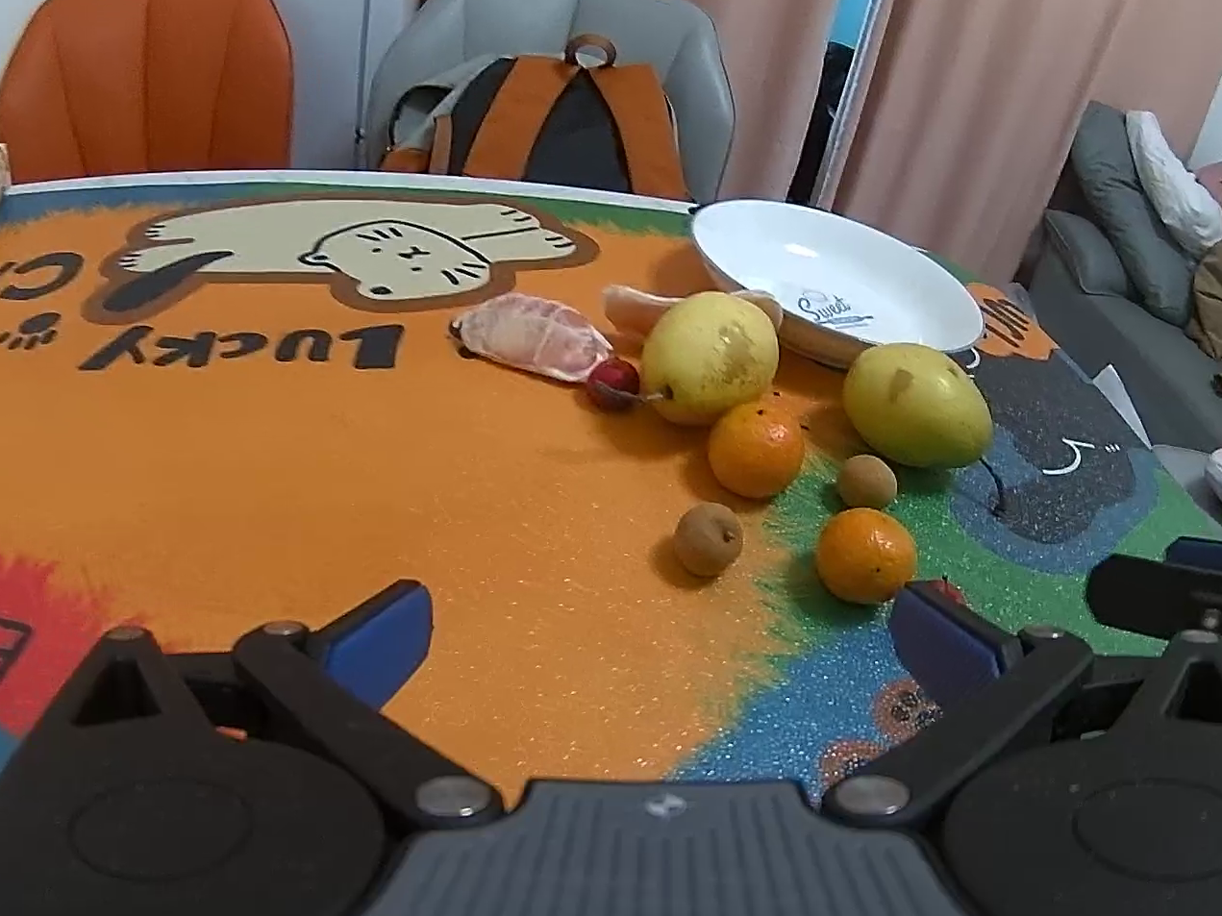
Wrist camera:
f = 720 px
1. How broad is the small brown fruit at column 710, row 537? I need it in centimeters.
Roughly 2.7 cm
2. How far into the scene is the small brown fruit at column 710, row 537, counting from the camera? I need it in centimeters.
Roughly 26.4 cm
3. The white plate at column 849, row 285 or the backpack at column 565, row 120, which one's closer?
The white plate
